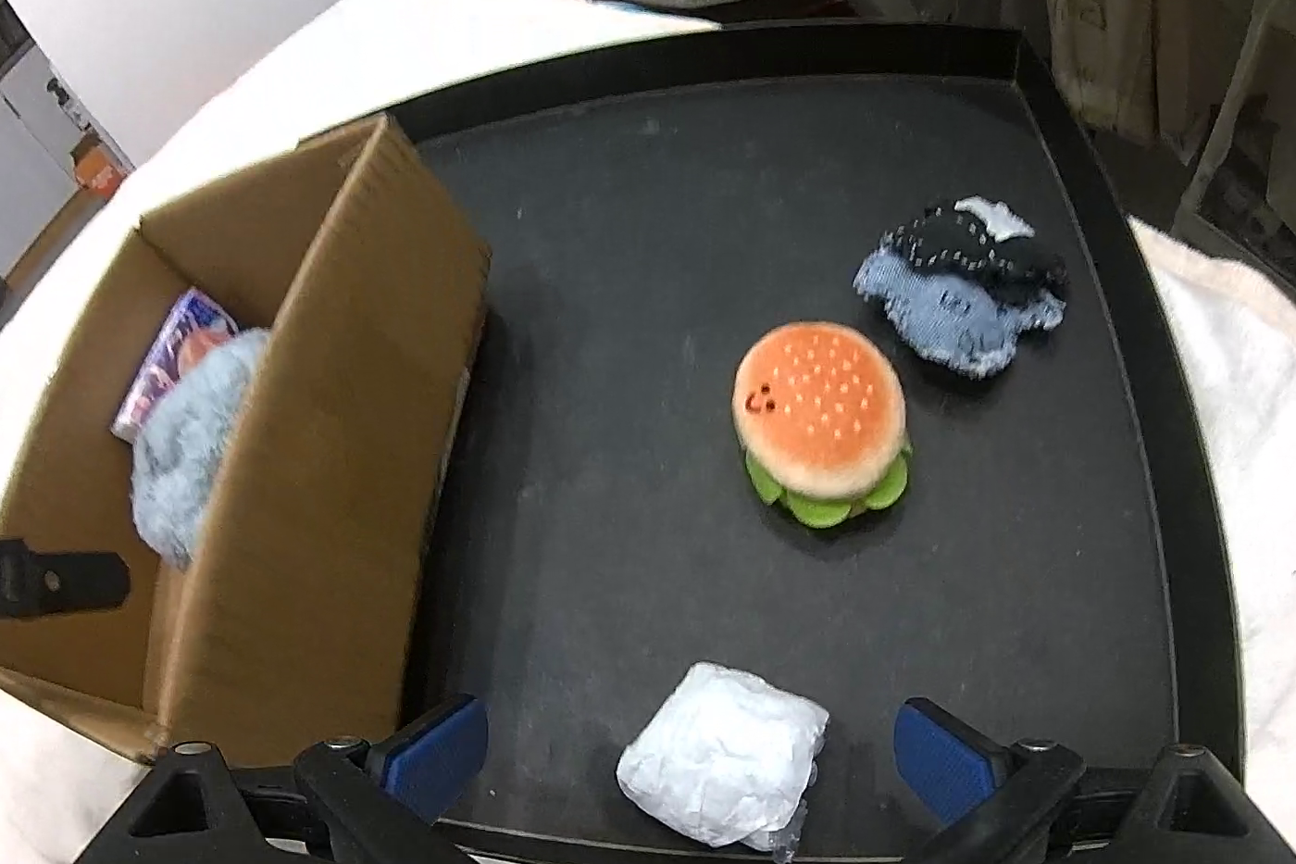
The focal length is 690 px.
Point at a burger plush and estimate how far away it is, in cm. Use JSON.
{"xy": [816, 400], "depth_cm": 18.4}
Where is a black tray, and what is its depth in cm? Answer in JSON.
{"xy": [667, 199], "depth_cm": 26.5}
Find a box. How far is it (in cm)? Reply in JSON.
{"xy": [277, 646], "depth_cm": 14.2}
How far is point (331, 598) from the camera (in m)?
0.161
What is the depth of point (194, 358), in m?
0.225
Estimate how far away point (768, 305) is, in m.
0.235
